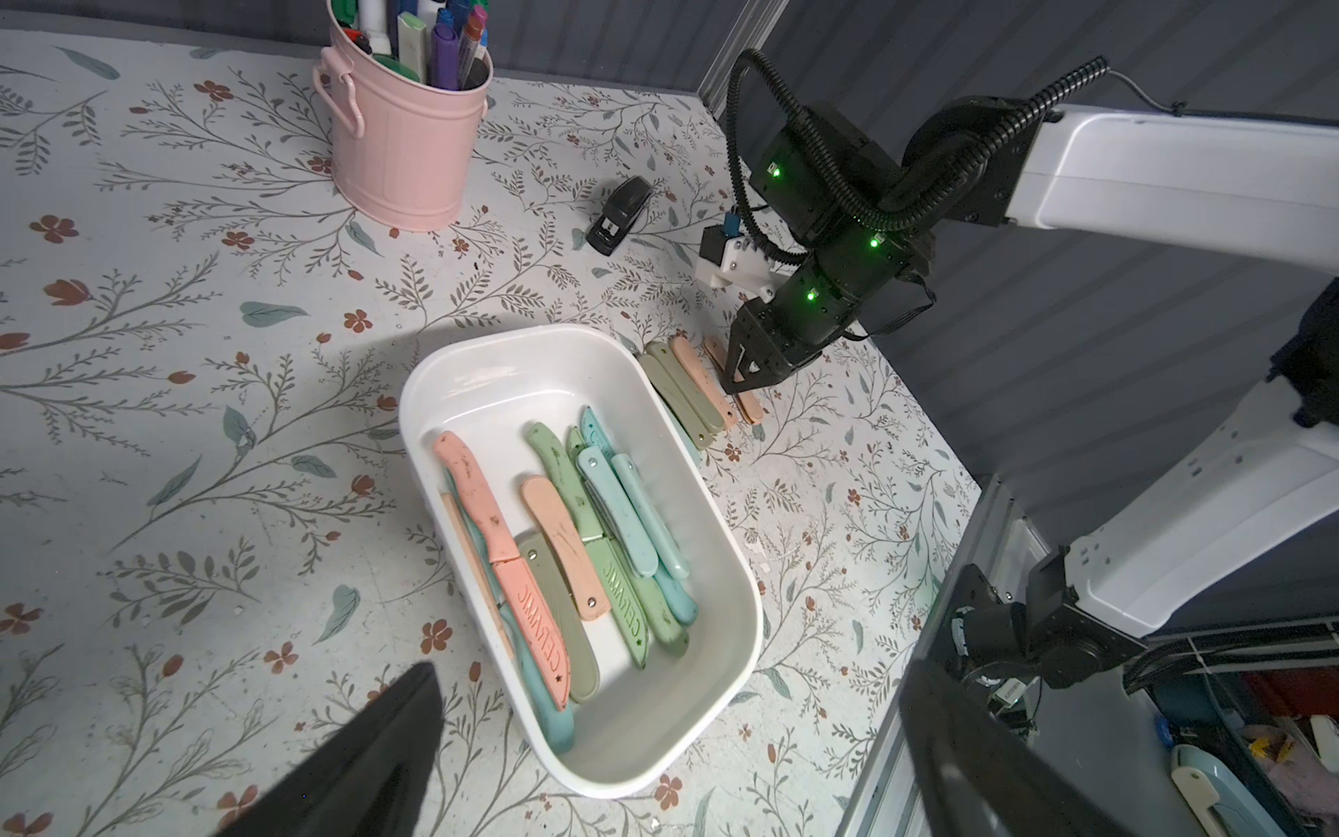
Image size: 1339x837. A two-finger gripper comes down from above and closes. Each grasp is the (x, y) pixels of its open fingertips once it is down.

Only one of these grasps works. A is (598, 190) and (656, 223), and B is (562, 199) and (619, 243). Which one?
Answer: A

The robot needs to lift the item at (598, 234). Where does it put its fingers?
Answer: [[600, 202], [639, 235]]

